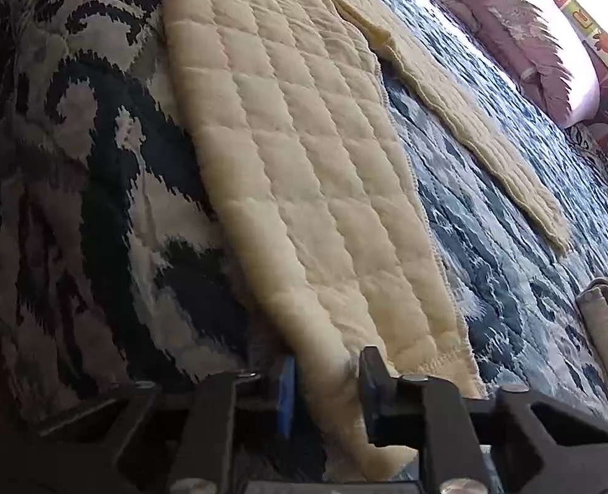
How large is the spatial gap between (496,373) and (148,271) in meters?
0.189

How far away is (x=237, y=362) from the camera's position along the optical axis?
0.531 feet

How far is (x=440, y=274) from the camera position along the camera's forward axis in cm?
23.5

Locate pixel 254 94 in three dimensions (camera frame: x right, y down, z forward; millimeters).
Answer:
(-26, -78, 226)

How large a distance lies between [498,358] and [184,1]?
27.7 centimetres

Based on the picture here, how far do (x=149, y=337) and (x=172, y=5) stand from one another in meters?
0.187

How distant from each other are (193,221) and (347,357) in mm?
81

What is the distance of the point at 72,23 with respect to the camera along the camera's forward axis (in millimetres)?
222

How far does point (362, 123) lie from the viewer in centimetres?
27.3

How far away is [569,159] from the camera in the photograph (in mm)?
1089

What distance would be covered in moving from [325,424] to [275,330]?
39 millimetres

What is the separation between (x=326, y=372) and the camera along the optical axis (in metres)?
0.156

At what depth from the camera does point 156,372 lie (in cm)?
16.1

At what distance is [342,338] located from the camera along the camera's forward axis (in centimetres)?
17.1

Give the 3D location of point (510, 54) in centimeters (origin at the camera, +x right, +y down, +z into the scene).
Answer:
(63.6, -60.4, 124.2)

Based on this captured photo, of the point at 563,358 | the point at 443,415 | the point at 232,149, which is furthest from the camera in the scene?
the point at 563,358

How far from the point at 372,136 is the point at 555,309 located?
227mm

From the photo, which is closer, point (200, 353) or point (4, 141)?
point (200, 353)

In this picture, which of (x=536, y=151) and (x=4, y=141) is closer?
(x=4, y=141)

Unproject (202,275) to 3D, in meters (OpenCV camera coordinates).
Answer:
(-0.039, 0.011, 0.173)

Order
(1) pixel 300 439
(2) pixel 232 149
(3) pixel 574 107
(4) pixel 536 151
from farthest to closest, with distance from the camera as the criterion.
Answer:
(3) pixel 574 107
(4) pixel 536 151
(2) pixel 232 149
(1) pixel 300 439

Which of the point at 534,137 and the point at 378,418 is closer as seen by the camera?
the point at 378,418

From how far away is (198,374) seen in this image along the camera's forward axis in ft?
0.518
